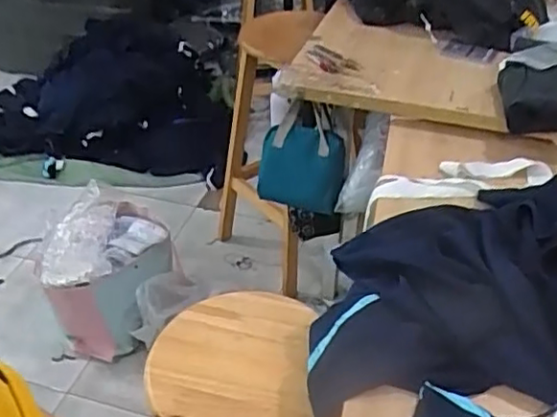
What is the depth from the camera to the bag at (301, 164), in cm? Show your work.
Opposite edges: (301, 101), (301, 211)
Actual size across the view ~ 24.4 cm
Apparent size = 211 - 101 = 110 px
Focal length ~ 640 px
Depth = focal length * actual size / apparent size = 640 * 24.4 / 110 = 142.0 cm
